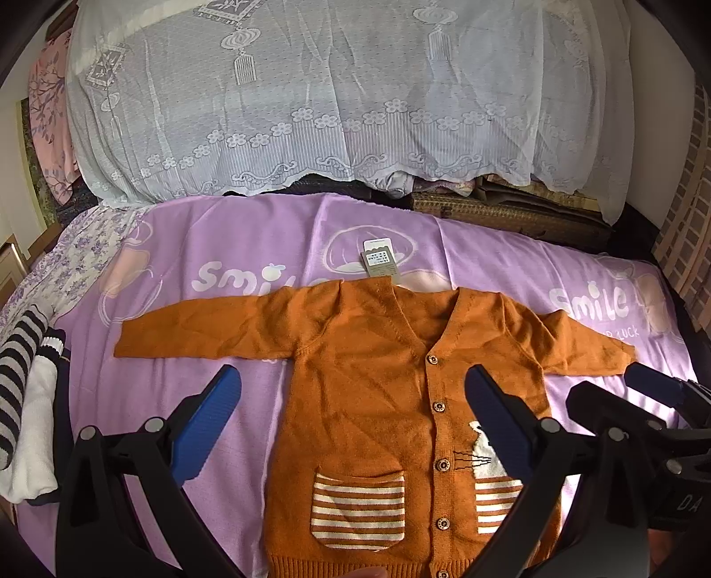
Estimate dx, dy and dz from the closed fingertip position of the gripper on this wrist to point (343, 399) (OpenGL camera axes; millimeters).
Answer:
(-9, -78, -143)

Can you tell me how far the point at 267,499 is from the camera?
0.192m

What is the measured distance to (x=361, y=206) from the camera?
0.572 meters

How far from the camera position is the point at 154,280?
1.291 ft

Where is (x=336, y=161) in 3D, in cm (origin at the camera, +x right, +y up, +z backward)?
(-3.9, 32.1, -61.8)

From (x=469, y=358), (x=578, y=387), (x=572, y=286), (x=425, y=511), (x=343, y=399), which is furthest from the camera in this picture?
(x=572, y=286)

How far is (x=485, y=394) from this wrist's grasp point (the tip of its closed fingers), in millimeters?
65

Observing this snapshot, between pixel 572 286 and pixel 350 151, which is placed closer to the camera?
pixel 572 286

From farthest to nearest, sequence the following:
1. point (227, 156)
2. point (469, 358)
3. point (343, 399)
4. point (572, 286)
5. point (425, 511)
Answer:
point (227, 156) → point (572, 286) → point (469, 358) → point (343, 399) → point (425, 511)

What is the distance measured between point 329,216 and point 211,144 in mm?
393

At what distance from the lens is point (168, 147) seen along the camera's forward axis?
549mm

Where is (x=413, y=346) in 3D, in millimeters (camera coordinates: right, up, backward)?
(76, -67, -329)

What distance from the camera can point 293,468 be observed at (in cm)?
21.5

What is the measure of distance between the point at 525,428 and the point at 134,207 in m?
0.957

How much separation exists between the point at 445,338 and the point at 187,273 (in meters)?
0.414

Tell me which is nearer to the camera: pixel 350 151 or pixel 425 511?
pixel 425 511

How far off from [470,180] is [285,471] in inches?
28.20

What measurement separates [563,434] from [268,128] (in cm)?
72.0

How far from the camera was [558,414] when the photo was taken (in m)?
0.243

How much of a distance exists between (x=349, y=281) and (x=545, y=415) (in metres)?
0.330

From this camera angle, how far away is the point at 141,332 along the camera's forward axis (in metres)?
0.304

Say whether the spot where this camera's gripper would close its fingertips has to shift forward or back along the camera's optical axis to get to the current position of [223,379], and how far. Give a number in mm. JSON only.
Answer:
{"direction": "back", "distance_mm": 36}

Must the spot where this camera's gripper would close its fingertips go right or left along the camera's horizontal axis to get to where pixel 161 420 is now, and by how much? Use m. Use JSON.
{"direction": "left", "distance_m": 0.062}

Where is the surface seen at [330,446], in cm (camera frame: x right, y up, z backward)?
(-2.1, -14.8, -23.3)

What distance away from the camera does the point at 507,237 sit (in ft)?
1.636

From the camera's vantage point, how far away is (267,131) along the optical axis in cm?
56.2

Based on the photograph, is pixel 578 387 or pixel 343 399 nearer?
pixel 578 387
